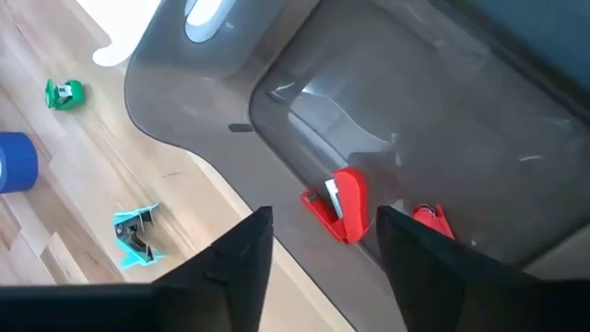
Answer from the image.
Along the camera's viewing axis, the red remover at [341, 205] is 6.2 inches out.
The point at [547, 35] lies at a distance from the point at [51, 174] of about 15.4 inches.
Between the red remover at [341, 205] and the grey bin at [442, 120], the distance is 2.7 inches.
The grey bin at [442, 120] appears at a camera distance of 5.9 inches.
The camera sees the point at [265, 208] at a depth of 4.0 inches.
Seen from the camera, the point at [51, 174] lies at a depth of 11.4 inches.
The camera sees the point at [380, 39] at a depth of 6.3 inches.
